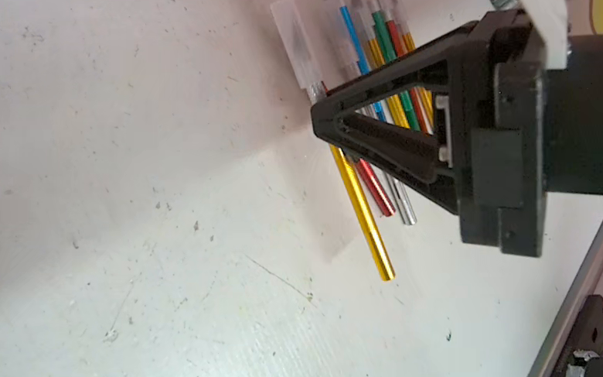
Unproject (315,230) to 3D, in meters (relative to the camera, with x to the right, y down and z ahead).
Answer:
(0.007, 0.020, 0.282)

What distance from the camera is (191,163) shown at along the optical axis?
23.6cm

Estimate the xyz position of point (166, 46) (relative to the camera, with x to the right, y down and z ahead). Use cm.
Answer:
(-6.4, -6.3, 23.7)

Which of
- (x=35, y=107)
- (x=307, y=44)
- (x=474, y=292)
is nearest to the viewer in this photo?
(x=35, y=107)

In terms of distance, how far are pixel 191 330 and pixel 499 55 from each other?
6.40 inches

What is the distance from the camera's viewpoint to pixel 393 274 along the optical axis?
315mm

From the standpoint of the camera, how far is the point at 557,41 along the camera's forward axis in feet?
0.54

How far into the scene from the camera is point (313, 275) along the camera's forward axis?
0.28 metres

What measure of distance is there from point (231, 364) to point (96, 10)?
0.16 m

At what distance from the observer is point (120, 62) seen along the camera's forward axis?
0.22 metres

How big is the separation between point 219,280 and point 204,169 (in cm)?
4.8

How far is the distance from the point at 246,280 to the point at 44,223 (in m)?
0.09

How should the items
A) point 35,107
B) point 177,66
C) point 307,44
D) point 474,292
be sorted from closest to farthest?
1. point 35,107
2. point 177,66
3. point 307,44
4. point 474,292

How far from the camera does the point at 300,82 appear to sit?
0.959 feet

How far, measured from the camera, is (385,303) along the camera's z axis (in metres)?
0.31

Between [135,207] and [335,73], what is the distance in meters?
0.15

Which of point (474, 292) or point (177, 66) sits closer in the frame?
point (177, 66)

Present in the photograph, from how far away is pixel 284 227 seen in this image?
26.8 cm

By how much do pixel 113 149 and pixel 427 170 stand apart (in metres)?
0.14

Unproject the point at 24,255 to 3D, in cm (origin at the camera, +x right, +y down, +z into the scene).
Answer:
(-9.9, 2.2, 18.5)

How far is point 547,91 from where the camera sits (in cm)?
18.9

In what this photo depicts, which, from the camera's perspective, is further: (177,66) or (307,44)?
(307,44)
